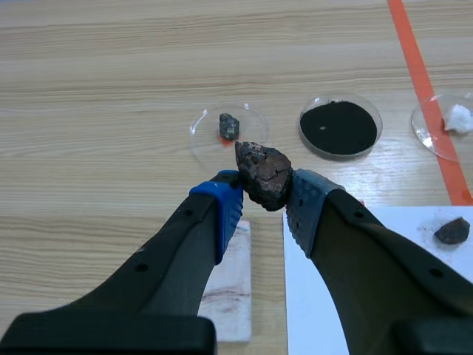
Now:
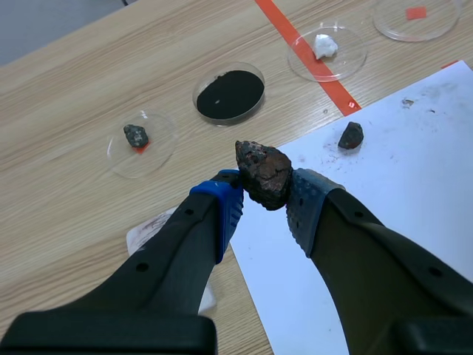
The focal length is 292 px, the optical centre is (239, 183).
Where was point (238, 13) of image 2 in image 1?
[375, 42]
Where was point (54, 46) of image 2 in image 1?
out of view
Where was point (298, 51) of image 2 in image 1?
[427, 112]
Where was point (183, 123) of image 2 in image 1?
[279, 134]
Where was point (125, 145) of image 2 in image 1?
[212, 130]
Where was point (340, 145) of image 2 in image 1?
[437, 235]
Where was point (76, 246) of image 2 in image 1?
[130, 211]
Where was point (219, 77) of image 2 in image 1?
[332, 102]
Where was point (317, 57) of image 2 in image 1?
[446, 128]
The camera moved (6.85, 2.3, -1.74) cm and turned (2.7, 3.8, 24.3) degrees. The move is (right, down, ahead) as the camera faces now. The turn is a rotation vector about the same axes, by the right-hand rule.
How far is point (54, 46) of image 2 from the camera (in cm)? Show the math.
In image 1: out of view, so can't triangulate
Depth by eye ≈ 49.0 cm
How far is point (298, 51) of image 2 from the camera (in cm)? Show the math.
In image 1: (427, 112)
Lens distortion: small
With the camera's turn undone = (427, 112) rotated by (-2.7, -3.8, -24.3) degrees = (359, 65)
Shift in x = 359 − 298 = 61 px
Pixels from centre = 359 − 239 = 120 px
Depth = (focal length × move right − pixels from centre × move ahead) / shift = (292 × 6.85 − 120 × (-1.74)) / 61 = (2000.2 − (-208.8)) / 61 = 2209 / 61 = 36.2 cm
